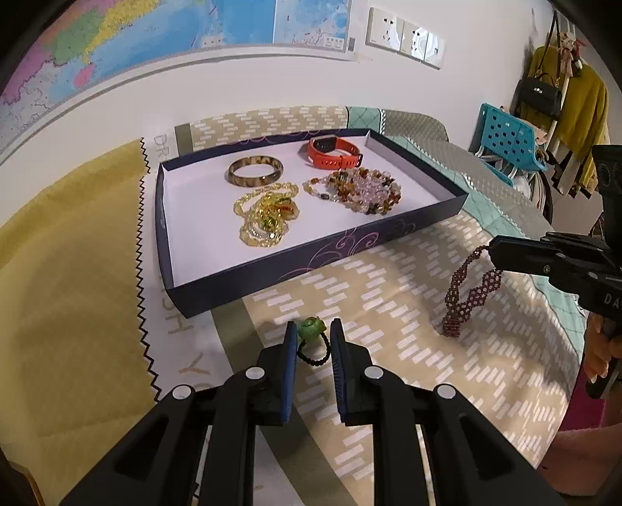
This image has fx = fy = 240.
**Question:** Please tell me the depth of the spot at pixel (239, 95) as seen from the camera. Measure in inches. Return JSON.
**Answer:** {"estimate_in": 10.9}

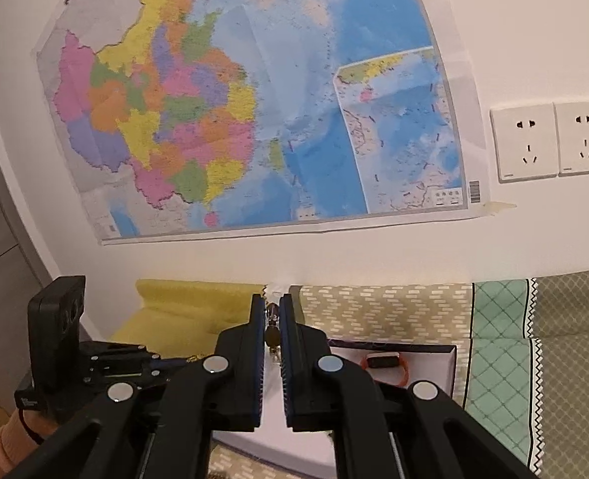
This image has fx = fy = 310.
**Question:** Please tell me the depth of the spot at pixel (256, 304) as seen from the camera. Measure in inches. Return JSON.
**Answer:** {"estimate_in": 4.6}

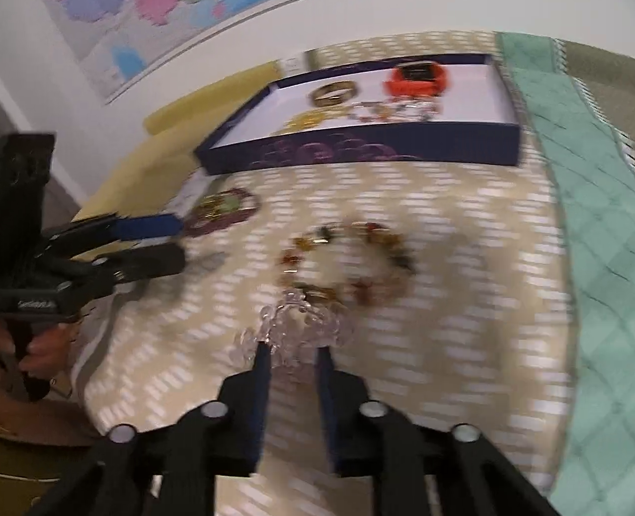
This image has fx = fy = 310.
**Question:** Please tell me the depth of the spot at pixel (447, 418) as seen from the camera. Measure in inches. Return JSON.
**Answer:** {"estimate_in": 3.9}

